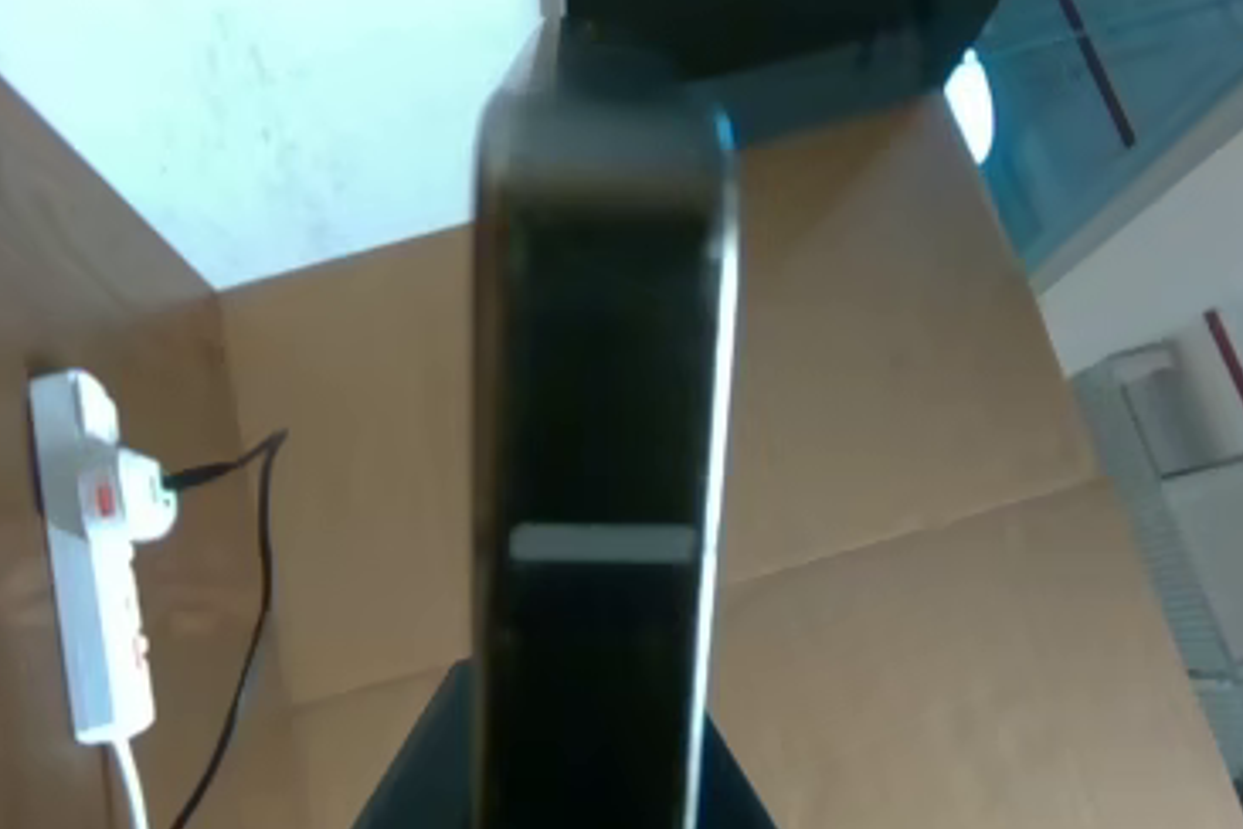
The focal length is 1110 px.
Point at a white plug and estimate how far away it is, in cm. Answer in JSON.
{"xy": [100, 480], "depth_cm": 60.1}
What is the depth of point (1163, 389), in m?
3.34
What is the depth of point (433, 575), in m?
1.02
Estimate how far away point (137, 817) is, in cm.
59.4
